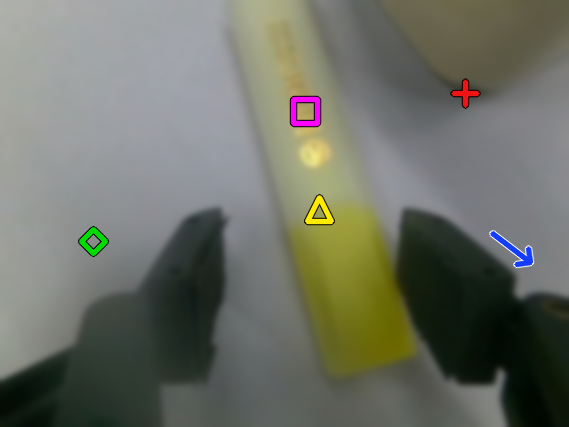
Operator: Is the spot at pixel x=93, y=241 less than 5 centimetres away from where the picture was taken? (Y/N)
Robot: N
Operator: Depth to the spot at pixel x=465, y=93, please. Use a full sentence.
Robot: From where the picture was taken, the spot at pixel x=465, y=93 is about 13 centimetres away.
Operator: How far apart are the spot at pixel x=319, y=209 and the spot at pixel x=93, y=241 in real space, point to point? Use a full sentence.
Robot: The distance of the spot at pixel x=319, y=209 from the spot at pixel x=93, y=241 is about 7 centimetres.
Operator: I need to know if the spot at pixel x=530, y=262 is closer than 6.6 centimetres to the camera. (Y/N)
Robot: N
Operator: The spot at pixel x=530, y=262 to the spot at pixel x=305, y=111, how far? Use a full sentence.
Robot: Measured point to point, the spot at pixel x=530, y=262 and the spot at pixel x=305, y=111 are 8 centimetres apart.
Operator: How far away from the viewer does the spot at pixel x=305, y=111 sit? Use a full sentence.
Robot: Looking through the camera, the spot at pixel x=305, y=111 is about 11 centimetres away.
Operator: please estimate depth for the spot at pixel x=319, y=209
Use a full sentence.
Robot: In this image, the depth of the spot at pixel x=319, y=209 is roughly 10 centimetres.
